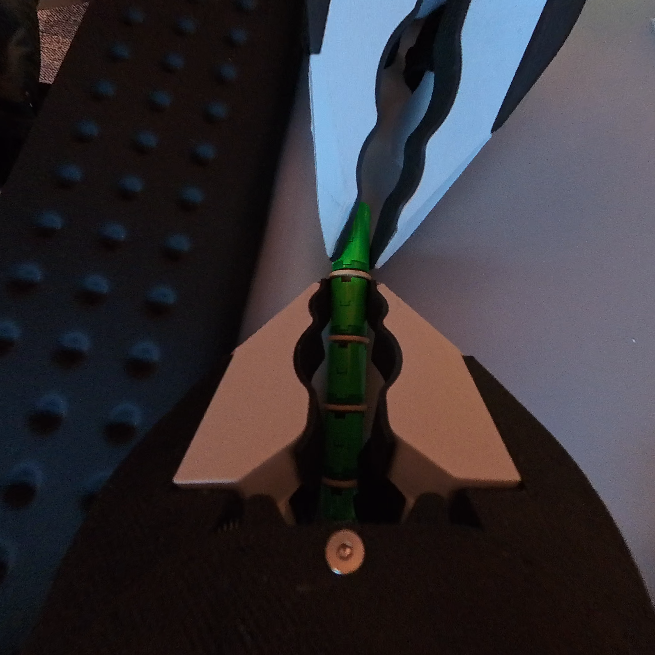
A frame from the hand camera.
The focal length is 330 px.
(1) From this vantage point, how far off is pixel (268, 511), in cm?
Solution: Roughly 6.0 centimeters.
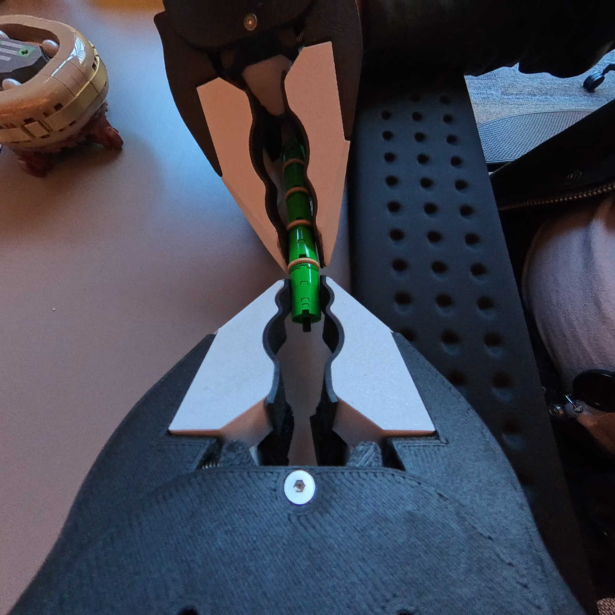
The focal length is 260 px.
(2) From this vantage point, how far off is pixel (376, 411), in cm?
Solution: Roughly 6.8 centimeters.
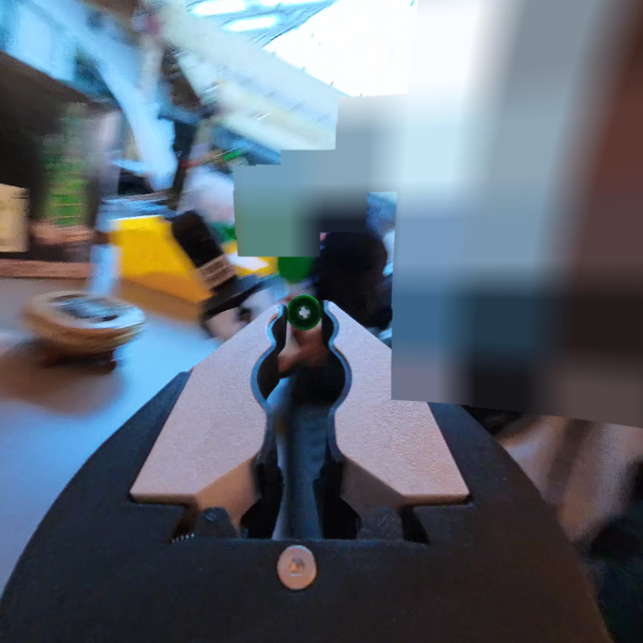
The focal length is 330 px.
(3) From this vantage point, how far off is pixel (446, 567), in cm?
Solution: Roughly 4.9 centimeters.
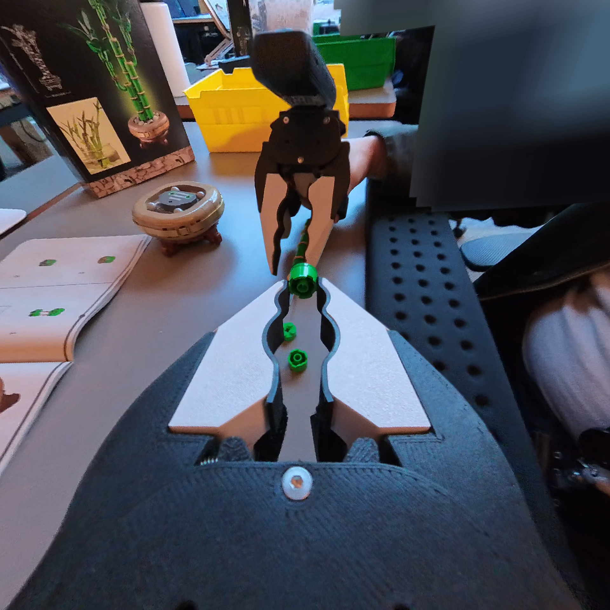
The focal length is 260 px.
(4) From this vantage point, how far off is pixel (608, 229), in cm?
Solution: Roughly 22.9 centimeters.
